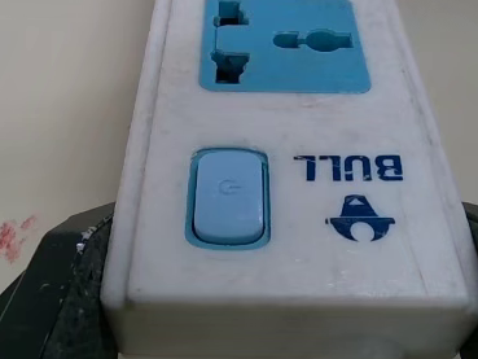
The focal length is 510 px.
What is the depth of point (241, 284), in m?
0.071
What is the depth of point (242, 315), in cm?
7.1
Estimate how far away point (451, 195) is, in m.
0.080
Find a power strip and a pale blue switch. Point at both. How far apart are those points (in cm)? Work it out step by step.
Power strip: at (292, 241), depth: about 7.6 cm
Pale blue switch: at (228, 211), depth: about 7.8 cm
Difference across the image: about 1.0 cm
Depth difference = 7.8 - 7.6 = 0.2 cm
Straight-line distance = sqrt(difference across the image^2 + depth difference^2) = sqrt(1.0^2 + 0.2^2) = 1.0 cm
